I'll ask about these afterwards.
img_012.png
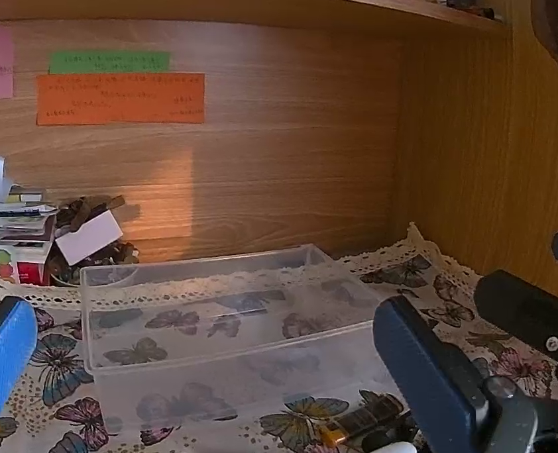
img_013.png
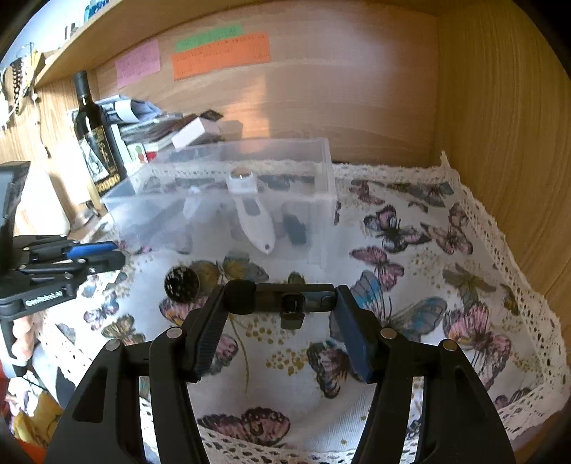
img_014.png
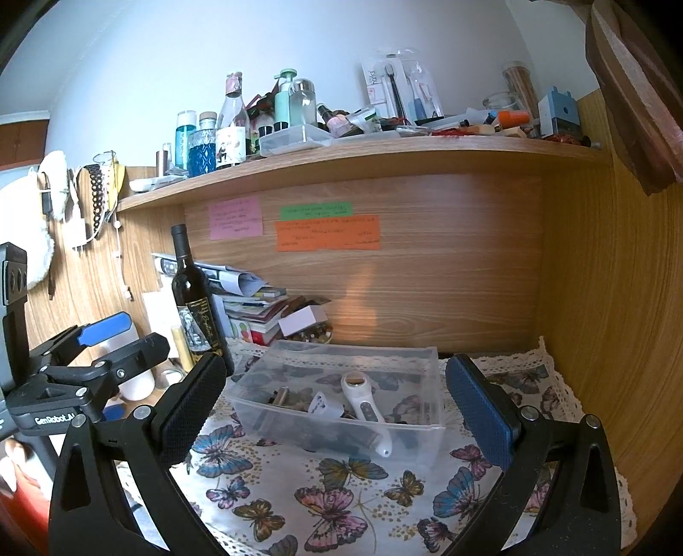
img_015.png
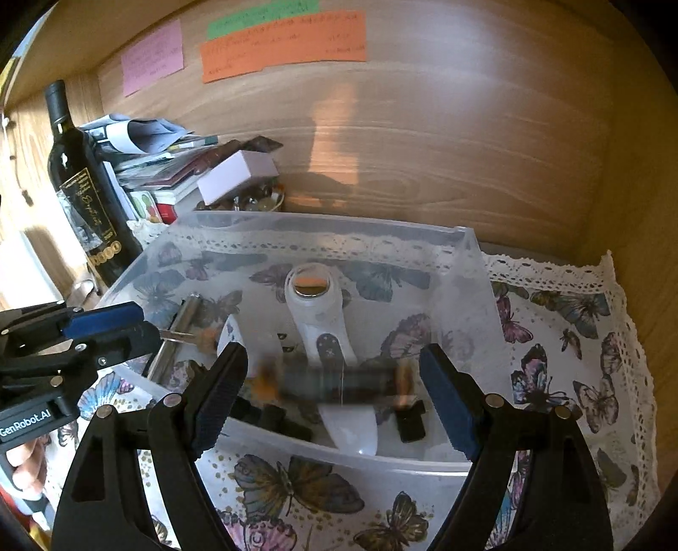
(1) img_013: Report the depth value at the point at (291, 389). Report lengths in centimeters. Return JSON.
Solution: {"value_cm": 11.5}
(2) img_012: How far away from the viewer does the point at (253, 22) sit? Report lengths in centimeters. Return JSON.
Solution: {"value_cm": 44.6}
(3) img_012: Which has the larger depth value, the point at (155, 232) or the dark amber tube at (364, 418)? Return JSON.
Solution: {"value": "point at (155, 232)"}
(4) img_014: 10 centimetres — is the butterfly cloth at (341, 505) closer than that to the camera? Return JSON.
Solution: {"value": false}
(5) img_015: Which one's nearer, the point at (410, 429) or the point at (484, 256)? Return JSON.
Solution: {"value": "point at (410, 429)"}
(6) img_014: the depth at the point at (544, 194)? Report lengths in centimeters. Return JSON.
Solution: {"value_cm": 33.1}
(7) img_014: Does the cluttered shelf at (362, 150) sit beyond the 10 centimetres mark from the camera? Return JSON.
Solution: {"value": true}
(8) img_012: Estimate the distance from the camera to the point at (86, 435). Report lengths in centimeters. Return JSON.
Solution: {"value_cm": 25.1}
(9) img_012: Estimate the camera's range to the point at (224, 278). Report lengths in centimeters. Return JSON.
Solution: {"value_cm": 49.4}
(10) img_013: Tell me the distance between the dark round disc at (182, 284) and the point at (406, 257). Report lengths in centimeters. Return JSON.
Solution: {"value_cm": 21.0}
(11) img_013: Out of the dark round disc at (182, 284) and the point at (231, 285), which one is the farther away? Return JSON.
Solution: {"value": "dark round disc at (182, 284)"}
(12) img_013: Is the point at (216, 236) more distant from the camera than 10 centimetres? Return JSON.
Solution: {"value": true}
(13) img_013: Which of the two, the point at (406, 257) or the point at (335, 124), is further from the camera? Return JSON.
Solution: {"value": "point at (335, 124)"}
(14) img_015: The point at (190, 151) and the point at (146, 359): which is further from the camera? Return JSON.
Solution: {"value": "point at (190, 151)"}
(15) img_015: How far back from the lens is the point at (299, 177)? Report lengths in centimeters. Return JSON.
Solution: {"value_cm": 30.4}
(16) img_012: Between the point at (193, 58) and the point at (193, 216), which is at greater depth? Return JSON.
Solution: {"value": "point at (193, 216)"}
